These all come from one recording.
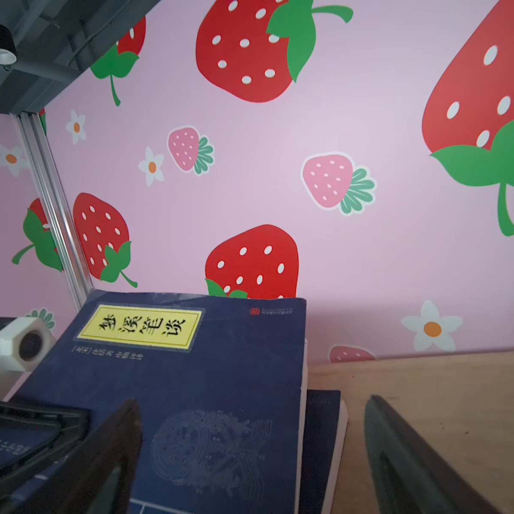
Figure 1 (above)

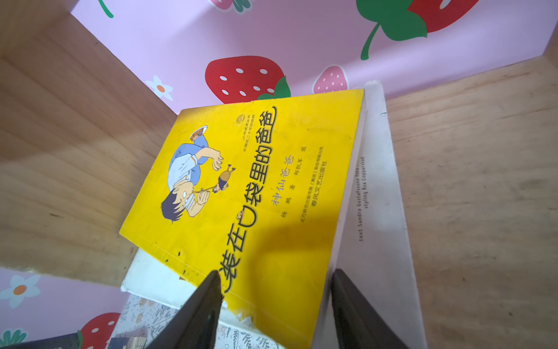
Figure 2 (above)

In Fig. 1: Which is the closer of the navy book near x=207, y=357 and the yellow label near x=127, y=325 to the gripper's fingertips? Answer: The navy book.
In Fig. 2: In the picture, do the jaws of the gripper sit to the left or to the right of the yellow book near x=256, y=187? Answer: Right.
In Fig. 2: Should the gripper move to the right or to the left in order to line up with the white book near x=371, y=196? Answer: Right.
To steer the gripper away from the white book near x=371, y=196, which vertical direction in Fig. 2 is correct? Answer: Down.
